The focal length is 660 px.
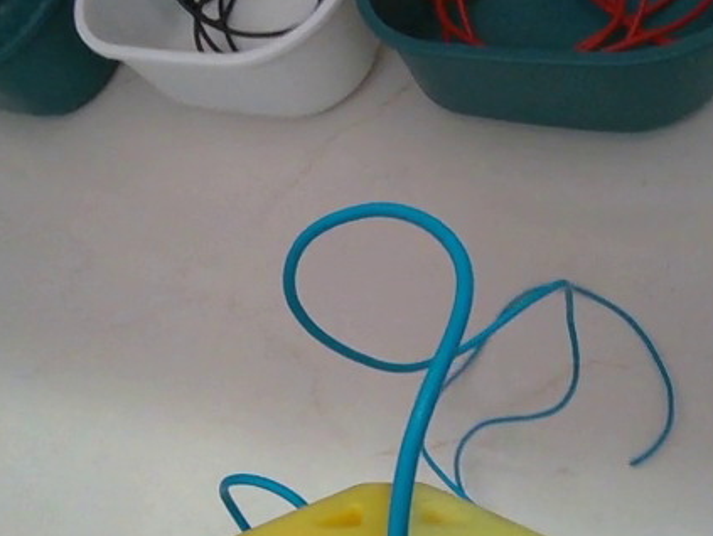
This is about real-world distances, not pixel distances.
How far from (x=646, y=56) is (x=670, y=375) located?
0.115m

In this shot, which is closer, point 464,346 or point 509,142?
point 464,346

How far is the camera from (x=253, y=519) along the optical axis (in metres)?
0.277

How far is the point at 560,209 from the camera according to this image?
281mm

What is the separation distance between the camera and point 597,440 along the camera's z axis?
0.788ft

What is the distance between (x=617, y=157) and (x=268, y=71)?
160 millimetres

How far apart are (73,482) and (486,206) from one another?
0.234 metres

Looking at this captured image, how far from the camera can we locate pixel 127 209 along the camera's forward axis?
375mm

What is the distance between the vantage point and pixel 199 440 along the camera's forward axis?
301mm

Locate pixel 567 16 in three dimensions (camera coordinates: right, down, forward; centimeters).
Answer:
(10.1, -12.1, 31.5)

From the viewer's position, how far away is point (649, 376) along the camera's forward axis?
0.242 m

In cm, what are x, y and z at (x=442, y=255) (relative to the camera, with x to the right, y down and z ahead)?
(3.8, -0.5, 29.3)

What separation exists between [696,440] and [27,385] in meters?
0.318

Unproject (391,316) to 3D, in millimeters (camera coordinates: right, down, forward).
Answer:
(16, 21, 291)

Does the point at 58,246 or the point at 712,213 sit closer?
the point at 712,213

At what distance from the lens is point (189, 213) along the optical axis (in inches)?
14.06

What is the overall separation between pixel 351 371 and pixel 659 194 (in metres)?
0.149

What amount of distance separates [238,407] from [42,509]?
0.111 m

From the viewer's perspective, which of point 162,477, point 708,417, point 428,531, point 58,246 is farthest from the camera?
point 58,246

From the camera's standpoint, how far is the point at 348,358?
0.952ft

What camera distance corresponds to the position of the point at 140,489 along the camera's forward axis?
303mm

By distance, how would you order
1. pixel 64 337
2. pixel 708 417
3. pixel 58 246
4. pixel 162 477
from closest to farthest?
pixel 708 417
pixel 162 477
pixel 64 337
pixel 58 246

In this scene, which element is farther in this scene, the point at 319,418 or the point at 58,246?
the point at 58,246
